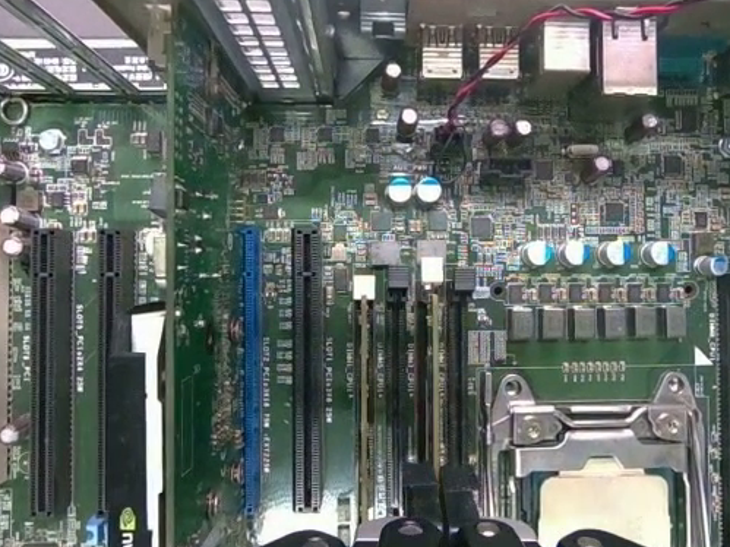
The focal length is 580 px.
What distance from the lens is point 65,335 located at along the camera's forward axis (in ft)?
0.63

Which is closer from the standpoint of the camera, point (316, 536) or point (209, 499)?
point (316, 536)

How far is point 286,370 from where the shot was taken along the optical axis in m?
0.19

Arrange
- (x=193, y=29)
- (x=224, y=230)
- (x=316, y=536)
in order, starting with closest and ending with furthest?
1. (x=316, y=536)
2. (x=193, y=29)
3. (x=224, y=230)

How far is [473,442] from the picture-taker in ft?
0.63

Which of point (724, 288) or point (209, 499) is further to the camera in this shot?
point (724, 288)

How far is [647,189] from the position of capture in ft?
0.63

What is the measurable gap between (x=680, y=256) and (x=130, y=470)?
17.7 cm

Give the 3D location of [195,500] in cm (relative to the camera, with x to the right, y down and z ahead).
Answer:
(-3.9, 5.2, 13.5)

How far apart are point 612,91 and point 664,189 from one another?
4.8 cm

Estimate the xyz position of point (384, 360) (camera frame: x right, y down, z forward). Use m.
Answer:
(0.006, 0.028, 0.190)

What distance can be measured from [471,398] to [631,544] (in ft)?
0.29

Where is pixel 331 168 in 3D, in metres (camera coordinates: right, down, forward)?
(-0.011, -0.035, 0.194)

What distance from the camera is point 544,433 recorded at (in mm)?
185

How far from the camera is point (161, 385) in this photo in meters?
0.12

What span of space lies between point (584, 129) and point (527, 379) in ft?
0.29

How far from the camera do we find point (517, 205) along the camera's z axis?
19.3 cm

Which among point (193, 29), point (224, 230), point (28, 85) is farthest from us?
point (28, 85)

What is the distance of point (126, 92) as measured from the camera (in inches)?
7.50

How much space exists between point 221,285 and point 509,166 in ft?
0.32

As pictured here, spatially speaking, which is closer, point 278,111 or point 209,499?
point 209,499

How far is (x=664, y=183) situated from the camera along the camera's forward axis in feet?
0.63

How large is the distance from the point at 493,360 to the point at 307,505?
0.08m
